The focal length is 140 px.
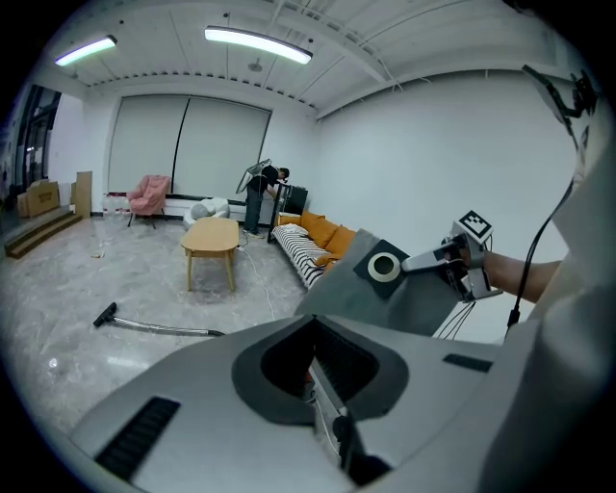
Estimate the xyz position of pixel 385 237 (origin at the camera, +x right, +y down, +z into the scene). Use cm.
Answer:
(79.0, -8.0, 144.4)

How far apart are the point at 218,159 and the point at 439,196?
3530 mm

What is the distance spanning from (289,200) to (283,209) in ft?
0.63

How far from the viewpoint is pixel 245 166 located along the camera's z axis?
270.4 centimetres

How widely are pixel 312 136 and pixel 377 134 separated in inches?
71.65

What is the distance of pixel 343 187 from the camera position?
2.06m

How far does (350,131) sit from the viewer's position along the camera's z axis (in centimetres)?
189.7

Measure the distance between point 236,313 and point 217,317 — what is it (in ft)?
0.51

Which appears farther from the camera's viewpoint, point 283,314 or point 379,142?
point 379,142

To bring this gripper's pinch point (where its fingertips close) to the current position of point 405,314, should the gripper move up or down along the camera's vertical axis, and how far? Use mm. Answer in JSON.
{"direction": "down", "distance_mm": 52}

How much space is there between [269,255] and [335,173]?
167.0cm

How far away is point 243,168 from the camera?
2699 millimetres

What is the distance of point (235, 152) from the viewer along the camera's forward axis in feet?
8.18

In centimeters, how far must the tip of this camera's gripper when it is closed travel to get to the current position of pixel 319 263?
117.0

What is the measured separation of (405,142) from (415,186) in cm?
53.8

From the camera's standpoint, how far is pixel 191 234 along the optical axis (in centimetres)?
111.0

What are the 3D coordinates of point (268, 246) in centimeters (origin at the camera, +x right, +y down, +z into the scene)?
(-71.8, 1.9, 239.4)

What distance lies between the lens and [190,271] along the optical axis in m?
1.03

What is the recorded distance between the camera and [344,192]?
2.03m

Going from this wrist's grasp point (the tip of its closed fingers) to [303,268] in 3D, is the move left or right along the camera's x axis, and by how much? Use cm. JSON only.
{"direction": "left", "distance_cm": 7.7}

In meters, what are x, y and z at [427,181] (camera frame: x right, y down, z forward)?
(1.061, -0.576, 1.052)

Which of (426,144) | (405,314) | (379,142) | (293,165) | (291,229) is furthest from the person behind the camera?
(293,165)

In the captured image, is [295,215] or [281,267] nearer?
[281,267]

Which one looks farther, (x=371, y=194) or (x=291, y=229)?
(x=291, y=229)

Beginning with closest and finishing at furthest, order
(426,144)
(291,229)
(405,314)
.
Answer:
(405,314), (426,144), (291,229)

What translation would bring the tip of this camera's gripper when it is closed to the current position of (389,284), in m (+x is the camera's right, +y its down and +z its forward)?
(0.128, 0.015, 0.121)

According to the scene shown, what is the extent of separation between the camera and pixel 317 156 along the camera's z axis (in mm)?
2734
